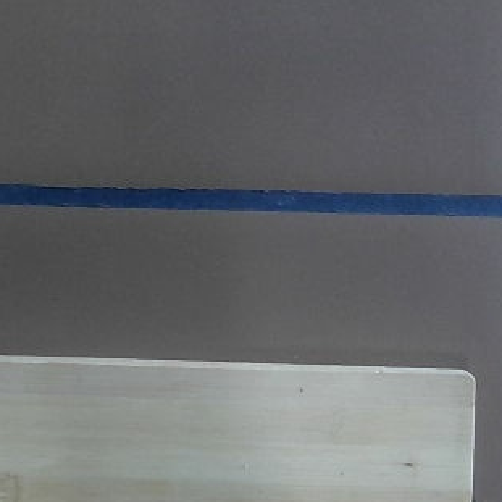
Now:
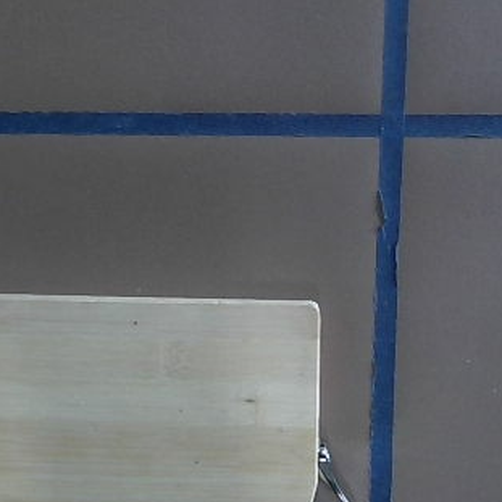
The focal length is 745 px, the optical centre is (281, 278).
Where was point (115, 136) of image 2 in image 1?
[277, 213]
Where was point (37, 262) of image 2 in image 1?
[200, 330]
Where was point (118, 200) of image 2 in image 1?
[279, 273]
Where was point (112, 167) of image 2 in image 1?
[273, 241]
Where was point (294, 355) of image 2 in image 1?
[450, 422]
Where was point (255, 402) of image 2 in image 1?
[413, 466]
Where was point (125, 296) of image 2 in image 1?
[283, 363]
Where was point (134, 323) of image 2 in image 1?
[299, 390]
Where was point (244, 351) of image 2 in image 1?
[403, 417]
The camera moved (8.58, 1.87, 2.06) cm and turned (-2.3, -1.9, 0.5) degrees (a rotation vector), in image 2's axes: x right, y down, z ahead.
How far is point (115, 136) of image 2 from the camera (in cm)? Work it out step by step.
Match in image 1: (277, 213)
Lens distortion: small
Corrected for the turn = (277, 213) rotated by (2.3, 1.9, -0.5) degrees = (301, 183)
Shift in x = 301 - 115 = 186 px
Pixels from centre = 301 - 281 = 20 px
Depth = (focal length × move right - pixels from centre × move ahead) / shift = (745 × 8.58 - 20 × 2.06) / 186 = (6392.1 - 41.2) / 186 = 6350.9 / 186 = 34.1 cm
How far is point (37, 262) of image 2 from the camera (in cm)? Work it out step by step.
Match in image 1: (200, 330)
Lens distortion: small
Corrected for the turn = (200, 330) rotated by (2.3, 1.9, -0.5) degrees = (225, 300)
Shift in x = 225 - 37 = 188 px
Pixels from centre = 225 - 281 = -56 px
Depth = (focal length × move right - pixels from centre × move ahead) / shift = (745 × 8.58 - (-56) × 2.06) / 188 = (6392.1 - (-115.36)) / 188 = 6507.46 / 188 = 34.6 cm
